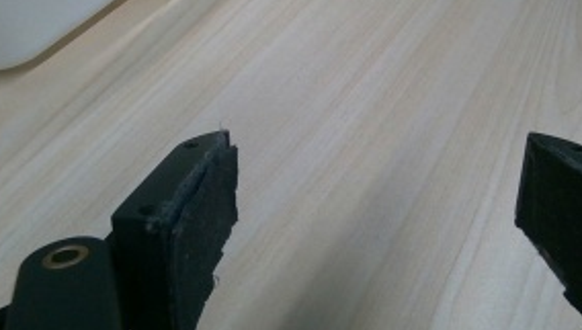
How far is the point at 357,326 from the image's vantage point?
0.140 meters

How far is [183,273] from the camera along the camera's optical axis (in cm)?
7.3

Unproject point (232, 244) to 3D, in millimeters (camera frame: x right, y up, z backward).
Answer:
(-18, -26, -148)

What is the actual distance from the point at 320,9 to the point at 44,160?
123 mm

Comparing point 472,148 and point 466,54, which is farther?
point 466,54

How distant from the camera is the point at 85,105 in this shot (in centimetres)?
16.6

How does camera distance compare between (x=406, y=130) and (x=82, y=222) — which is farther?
(x=406, y=130)

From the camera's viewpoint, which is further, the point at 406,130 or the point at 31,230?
the point at 406,130

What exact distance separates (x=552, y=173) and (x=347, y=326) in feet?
0.269

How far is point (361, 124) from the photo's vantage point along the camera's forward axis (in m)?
0.171

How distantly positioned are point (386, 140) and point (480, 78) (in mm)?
57

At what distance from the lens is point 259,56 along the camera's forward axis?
0.594 feet

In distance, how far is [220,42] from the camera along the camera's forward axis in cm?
18.3

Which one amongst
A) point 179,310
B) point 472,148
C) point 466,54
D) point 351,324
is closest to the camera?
point 179,310

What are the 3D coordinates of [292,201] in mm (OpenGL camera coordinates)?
(1, -13, -156)

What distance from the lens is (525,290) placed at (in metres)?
0.148

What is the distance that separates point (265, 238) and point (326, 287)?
2.5 cm

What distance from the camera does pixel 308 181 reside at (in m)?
0.160

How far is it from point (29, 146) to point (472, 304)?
0.157 metres

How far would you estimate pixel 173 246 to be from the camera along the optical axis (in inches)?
2.72

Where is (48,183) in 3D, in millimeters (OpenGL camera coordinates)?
(-78, -6, -153)

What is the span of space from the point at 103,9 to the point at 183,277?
5.90 inches

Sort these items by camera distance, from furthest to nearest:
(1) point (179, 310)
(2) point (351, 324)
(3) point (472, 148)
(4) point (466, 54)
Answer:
(4) point (466, 54)
(3) point (472, 148)
(2) point (351, 324)
(1) point (179, 310)
